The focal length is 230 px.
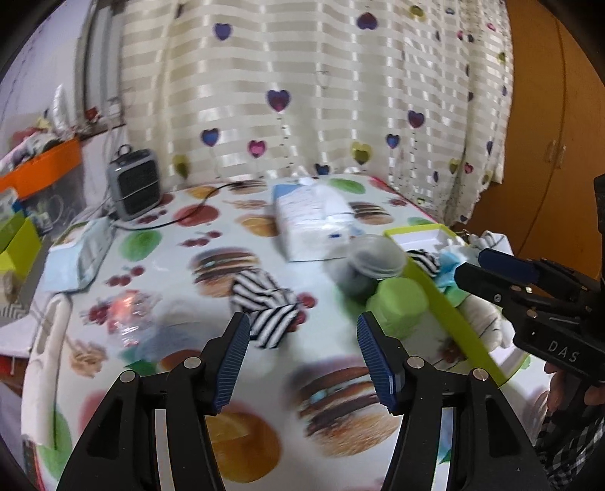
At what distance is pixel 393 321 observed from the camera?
0.625 ft

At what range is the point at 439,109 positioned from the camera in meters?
0.594

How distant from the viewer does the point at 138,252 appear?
30.9cm

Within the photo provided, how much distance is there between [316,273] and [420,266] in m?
0.137

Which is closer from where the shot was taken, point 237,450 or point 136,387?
point 136,387

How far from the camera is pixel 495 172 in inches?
28.00

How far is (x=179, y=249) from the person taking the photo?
32.3 centimetres

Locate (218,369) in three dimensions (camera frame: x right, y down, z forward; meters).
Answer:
(-0.030, 0.041, 0.073)

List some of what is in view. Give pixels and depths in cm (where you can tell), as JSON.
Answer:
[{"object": "striped sock", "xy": [266, 308], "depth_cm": 21.7}, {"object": "counter", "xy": [181, 241], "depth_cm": 34.0}, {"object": "orange-brown wooden cupboard", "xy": [548, 132]}]

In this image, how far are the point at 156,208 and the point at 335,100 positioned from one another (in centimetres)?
51.1

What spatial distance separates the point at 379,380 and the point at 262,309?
15.4 cm

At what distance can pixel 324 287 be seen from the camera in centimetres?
28.6

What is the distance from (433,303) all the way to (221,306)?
0.256 m

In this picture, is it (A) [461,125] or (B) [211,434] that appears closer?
(B) [211,434]

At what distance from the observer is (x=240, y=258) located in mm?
316

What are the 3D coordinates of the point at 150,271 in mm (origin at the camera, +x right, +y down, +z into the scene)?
(-214, 22, 279)

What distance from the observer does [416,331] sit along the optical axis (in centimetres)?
23.8

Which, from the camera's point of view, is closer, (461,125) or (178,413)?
(178,413)
